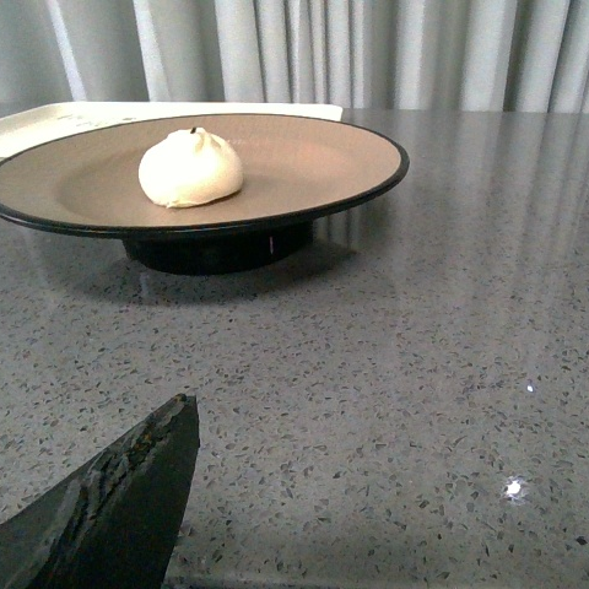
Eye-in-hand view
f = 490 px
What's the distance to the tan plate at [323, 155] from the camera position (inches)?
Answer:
~13.1 in
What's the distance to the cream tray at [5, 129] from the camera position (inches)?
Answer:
~20.7 in
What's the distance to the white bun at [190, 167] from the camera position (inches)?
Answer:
~10.3 in
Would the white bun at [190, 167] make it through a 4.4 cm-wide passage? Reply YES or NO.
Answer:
NO
